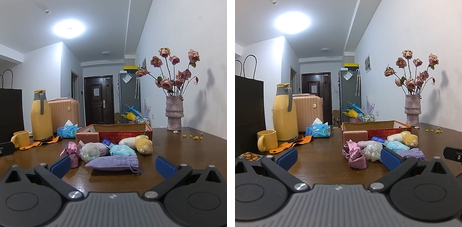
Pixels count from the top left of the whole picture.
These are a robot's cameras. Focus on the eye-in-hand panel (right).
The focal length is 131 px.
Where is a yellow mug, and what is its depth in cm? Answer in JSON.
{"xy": [267, 140], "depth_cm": 49.9}
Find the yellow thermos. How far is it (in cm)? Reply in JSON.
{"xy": [285, 113], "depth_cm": 65.3}
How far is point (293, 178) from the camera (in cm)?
6.6
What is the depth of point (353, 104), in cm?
351.4
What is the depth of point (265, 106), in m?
2.839
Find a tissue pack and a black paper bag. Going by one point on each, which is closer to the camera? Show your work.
Tissue pack: at (318, 131), depth ~ 71.9 cm
Black paper bag: at (240, 115), depth ~ 40.3 cm
Compare the depths: 40.3 < 71.9
Closer to the camera: black paper bag
